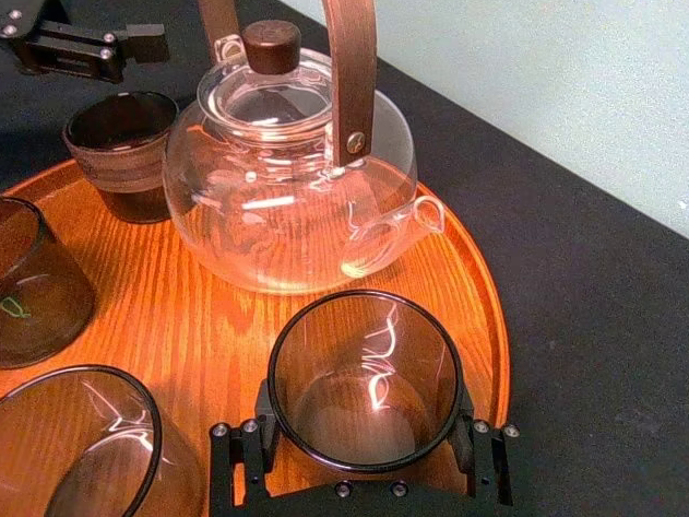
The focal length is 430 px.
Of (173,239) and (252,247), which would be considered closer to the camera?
(252,247)

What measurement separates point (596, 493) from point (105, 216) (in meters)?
0.321

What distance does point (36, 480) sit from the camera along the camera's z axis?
6.55 inches

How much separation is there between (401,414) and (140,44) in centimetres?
23.1

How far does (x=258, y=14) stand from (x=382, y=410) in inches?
21.34

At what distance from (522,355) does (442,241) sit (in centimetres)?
8.6

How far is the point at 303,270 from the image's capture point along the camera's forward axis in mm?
219

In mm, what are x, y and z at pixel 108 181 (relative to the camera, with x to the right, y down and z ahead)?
(-142, -46, 259)

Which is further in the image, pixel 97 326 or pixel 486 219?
pixel 486 219

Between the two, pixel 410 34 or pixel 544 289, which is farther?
pixel 410 34

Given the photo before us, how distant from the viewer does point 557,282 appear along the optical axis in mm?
256

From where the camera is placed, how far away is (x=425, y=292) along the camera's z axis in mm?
248

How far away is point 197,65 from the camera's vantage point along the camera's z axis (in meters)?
0.458

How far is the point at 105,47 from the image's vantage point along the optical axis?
22.2 centimetres

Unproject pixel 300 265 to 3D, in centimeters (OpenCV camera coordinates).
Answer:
(-2.2, 0.3, 21.7)

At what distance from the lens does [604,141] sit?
30.3cm

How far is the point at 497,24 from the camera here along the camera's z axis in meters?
0.333
